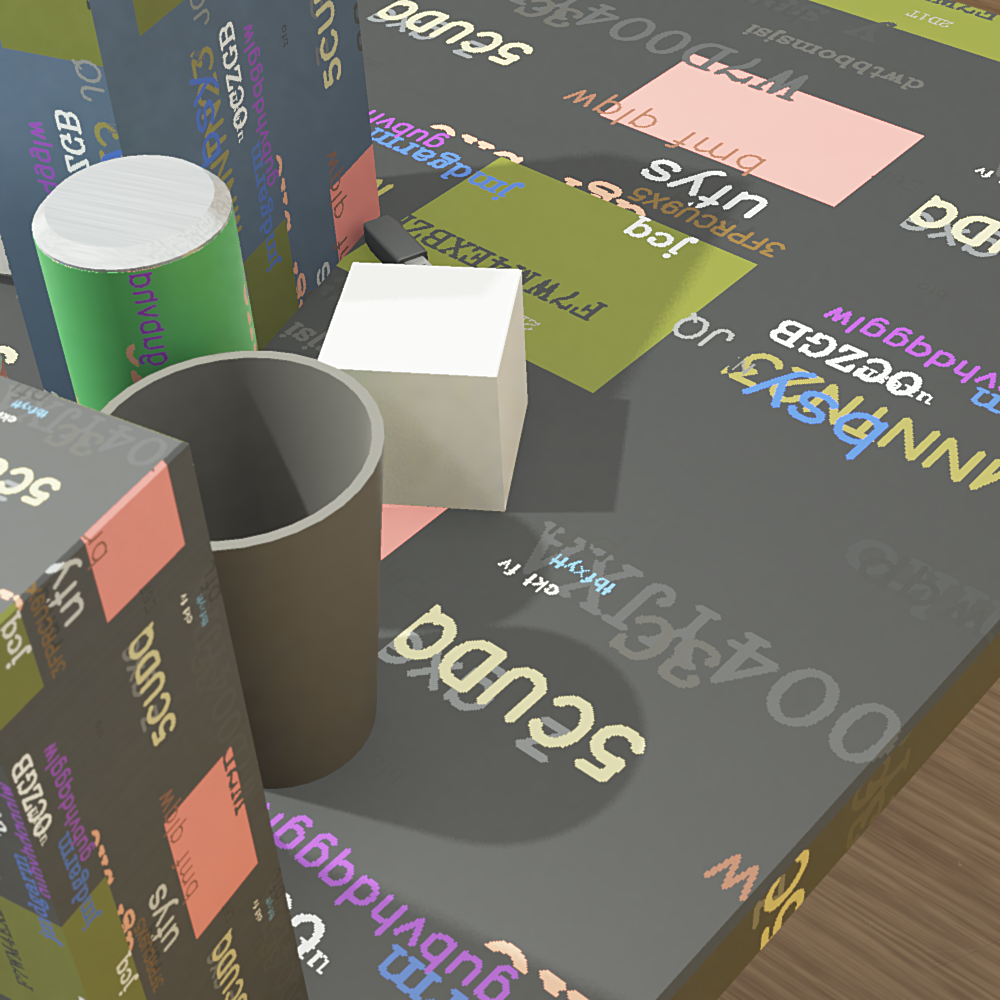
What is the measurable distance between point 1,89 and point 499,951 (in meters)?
0.294

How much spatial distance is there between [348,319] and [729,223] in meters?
0.196

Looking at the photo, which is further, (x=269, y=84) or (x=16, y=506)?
(x=269, y=84)

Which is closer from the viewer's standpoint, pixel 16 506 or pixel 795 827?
pixel 16 506

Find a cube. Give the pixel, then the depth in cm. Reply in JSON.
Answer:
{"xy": [438, 376], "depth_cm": 53.4}

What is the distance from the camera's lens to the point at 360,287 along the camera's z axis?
0.568 m

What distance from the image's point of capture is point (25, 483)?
306mm

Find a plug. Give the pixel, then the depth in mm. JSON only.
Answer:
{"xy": [393, 243], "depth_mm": 667}

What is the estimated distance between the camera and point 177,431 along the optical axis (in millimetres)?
471

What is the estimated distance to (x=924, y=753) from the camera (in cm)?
51.5

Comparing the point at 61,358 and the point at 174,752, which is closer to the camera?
the point at 174,752

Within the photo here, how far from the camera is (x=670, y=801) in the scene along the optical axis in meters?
0.478

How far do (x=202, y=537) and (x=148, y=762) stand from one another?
0.147 ft

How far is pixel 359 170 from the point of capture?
0.674 m

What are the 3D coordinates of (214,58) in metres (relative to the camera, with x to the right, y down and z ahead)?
(-0.091, -0.141, 0.561)

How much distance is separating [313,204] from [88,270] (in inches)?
8.03

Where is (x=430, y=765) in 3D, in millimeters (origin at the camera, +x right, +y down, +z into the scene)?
(-19, 74, 492)

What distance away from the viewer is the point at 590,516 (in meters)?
0.565

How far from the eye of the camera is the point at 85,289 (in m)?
0.456
